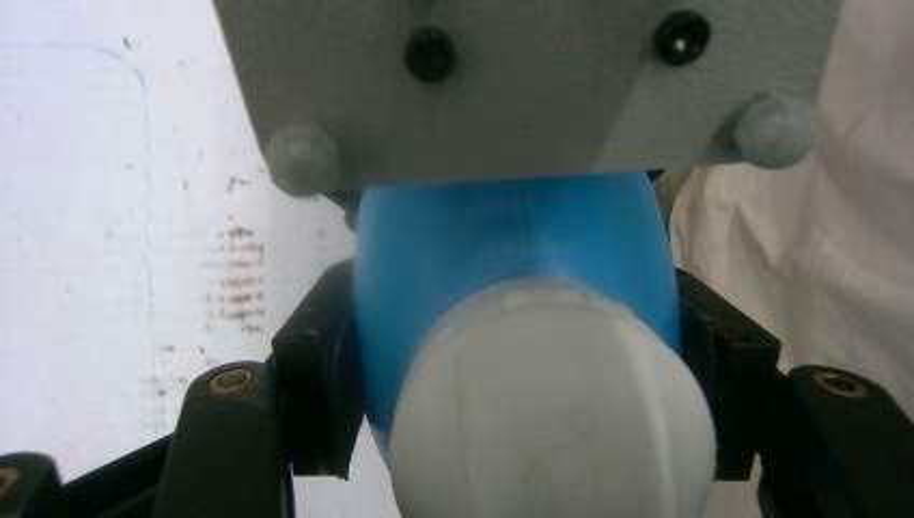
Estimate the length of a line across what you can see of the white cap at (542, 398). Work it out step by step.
Physical size ≈ 3.9 cm
Edges: (399, 398), (703, 398)
Apparent size = 703 - 399 = 304 px
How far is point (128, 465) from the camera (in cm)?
6.6
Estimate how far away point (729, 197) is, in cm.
39.5
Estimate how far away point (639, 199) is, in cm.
8.4
